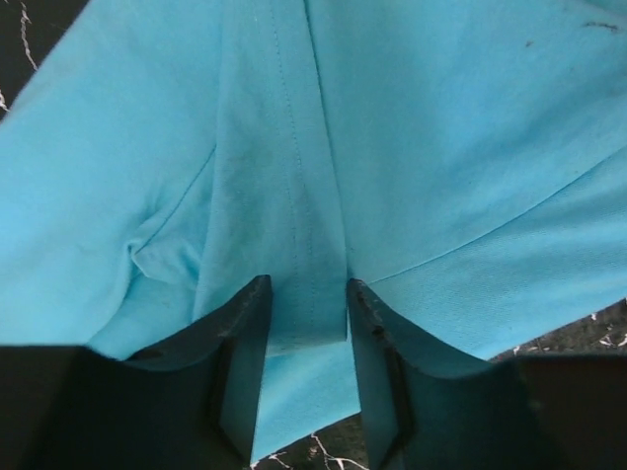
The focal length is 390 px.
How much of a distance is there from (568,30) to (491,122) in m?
0.033

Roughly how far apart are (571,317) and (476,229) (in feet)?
0.154

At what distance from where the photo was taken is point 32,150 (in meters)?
0.171

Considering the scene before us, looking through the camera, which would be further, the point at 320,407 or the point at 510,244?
the point at 320,407

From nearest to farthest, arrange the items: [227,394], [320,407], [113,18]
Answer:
[227,394] < [113,18] < [320,407]

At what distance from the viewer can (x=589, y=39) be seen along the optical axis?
114 mm

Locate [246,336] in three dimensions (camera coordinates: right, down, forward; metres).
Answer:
(-0.017, 0.025, 0.096)

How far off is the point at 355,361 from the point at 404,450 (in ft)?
0.198

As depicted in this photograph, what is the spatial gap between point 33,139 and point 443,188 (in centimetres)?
17.5

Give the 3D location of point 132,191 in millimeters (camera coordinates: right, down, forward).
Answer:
(-78, -19, 165)

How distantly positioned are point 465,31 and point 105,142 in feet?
0.474

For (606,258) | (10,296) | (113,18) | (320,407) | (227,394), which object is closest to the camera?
(227,394)

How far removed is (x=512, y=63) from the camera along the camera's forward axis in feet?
0.398

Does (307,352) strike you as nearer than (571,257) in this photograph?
No

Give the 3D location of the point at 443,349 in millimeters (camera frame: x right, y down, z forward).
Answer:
(28, 25, 82)

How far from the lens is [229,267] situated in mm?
151

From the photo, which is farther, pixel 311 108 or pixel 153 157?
pixel 153 157

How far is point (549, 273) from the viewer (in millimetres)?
130

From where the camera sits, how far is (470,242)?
0.136 m

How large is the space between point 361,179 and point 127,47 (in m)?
0.102

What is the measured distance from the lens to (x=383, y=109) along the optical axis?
13.2 cm

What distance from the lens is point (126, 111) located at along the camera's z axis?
155 mm

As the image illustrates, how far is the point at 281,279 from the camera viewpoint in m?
0.150
